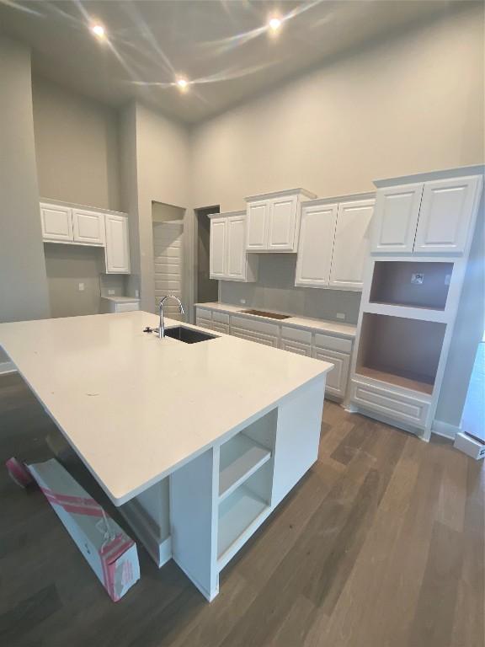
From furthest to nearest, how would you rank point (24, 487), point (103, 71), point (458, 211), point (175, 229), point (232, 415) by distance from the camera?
point (175, 229)
point (103, 71)
point (458, 211)
point (24, 487)
point (232, 415)

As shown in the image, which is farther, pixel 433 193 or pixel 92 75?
pixel 92 75

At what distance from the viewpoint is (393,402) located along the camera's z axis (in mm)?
2430

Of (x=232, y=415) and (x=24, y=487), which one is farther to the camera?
(x=24, y=487)

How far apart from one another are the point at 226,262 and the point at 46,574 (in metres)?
3.56

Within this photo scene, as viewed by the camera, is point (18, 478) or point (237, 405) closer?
point (237, 405)

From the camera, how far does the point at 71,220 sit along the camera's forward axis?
3.74 metres

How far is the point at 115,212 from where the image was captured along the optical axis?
417 cm

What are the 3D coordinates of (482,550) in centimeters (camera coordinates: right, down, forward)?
(127, 120, 140)

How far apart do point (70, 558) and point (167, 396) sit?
954mm

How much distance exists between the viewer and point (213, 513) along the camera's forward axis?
101 centimetres

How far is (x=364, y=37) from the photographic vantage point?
8.77 feet

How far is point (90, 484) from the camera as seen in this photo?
168cm

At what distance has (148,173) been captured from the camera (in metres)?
4.20

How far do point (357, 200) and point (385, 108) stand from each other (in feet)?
3.21

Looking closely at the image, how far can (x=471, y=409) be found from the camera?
225 centimetres

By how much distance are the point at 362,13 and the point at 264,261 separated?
253cm

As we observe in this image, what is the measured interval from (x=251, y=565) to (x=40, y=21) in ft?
16.1

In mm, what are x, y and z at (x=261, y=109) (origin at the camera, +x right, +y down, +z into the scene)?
(260, -2940, 3641)

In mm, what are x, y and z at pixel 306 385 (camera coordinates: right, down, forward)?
(329, 320, 1372)

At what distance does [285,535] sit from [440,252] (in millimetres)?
2268

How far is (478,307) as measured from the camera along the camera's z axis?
7.25 ft

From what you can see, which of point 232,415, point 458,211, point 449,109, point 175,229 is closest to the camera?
point 232,415
